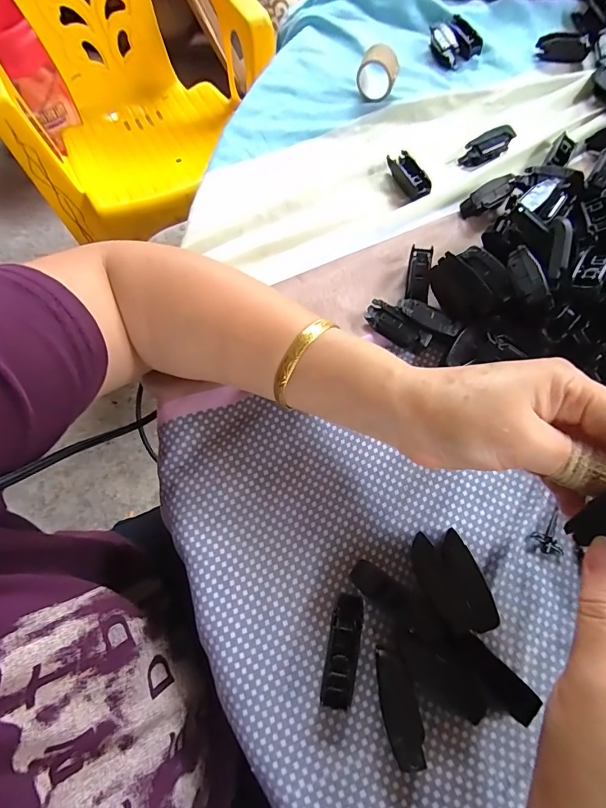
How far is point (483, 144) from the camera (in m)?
0.336
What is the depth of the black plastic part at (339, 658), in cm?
22.3
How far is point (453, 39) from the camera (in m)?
0.378
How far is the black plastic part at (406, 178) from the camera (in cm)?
33.2
